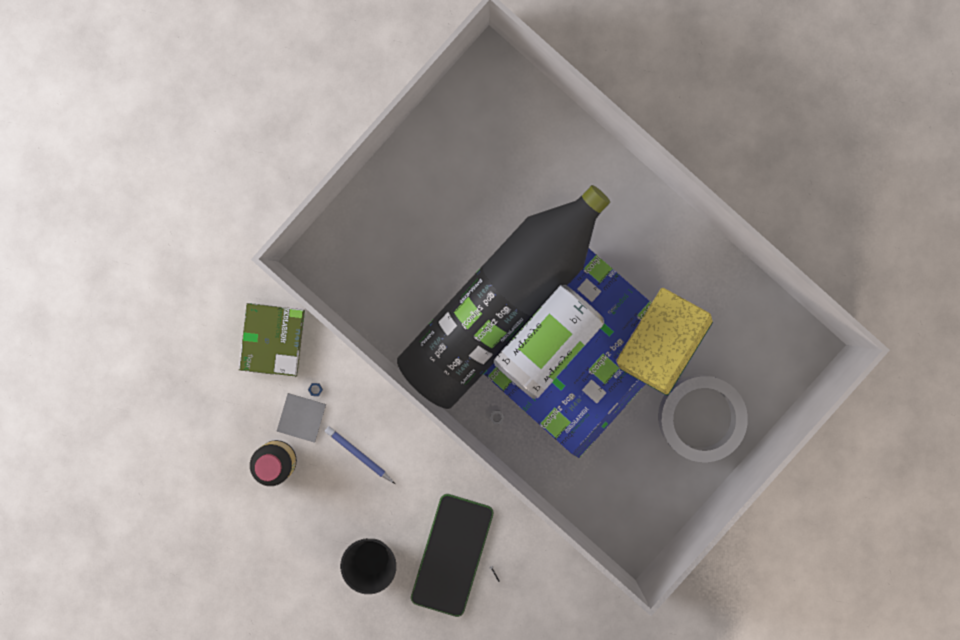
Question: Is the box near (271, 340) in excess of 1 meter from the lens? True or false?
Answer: True

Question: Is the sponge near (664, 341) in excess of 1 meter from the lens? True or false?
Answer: True

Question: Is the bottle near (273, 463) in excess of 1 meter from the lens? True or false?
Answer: True

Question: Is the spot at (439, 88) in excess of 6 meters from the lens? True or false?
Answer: False

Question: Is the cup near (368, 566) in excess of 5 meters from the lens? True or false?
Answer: False

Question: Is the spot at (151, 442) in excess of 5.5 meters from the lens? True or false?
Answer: False

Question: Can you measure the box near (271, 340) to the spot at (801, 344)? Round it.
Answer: 0.6 meters

